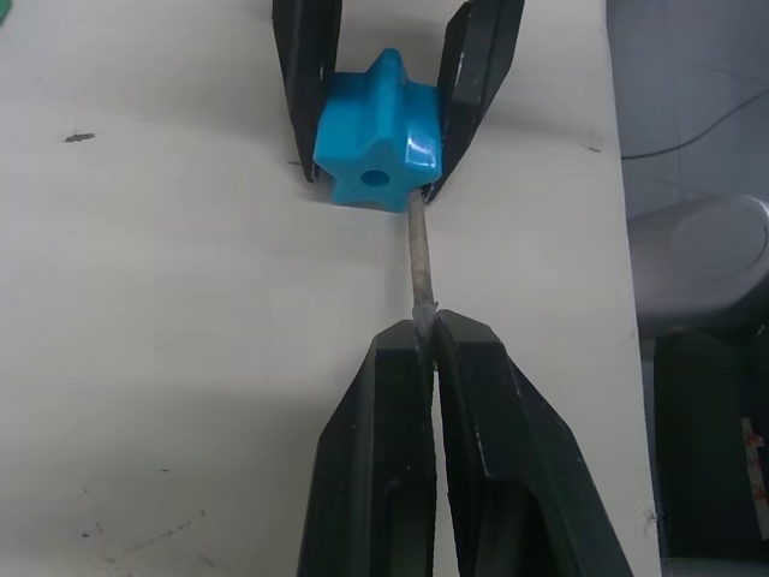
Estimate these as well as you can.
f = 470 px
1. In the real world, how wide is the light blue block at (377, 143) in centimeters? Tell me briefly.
I'd put it at 3.1cm.
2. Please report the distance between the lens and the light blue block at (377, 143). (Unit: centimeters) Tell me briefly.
It's 11.2cm away.
